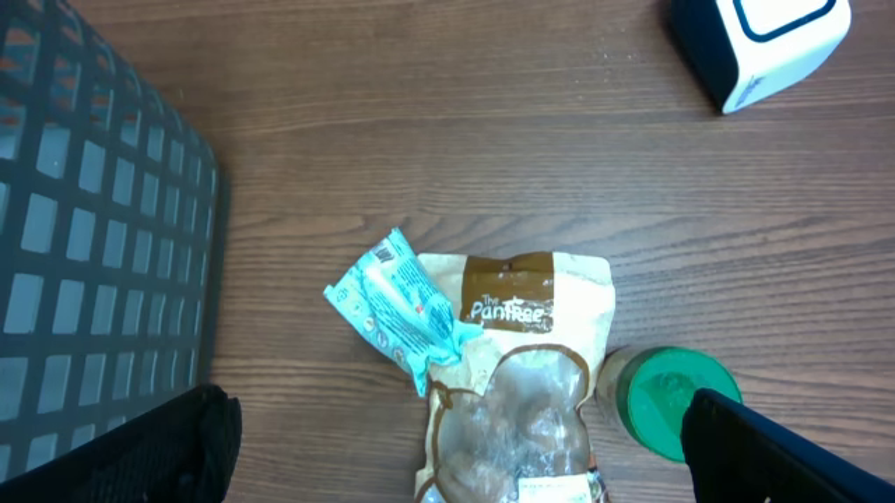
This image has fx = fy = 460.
- Suppose the photo is turned upside down. Does the teal packet located at (386, 298) end up nearer the top than the snack pouch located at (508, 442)?
- No.
- Suppose the image is a map with north at the top. Is the teal packet located at (386, 298) north of the snack pouch?
- Yes.
